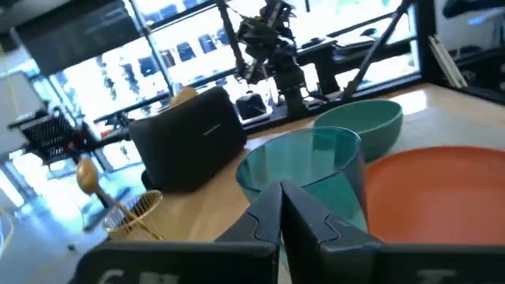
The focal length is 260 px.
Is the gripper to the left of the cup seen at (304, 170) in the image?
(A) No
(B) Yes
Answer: (B)
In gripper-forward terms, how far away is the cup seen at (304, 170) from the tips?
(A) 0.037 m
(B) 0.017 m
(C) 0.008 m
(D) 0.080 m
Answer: (D)
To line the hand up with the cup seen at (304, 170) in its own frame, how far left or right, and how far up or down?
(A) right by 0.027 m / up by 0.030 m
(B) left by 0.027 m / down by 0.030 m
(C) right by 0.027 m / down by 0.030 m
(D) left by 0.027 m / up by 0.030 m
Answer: (C)
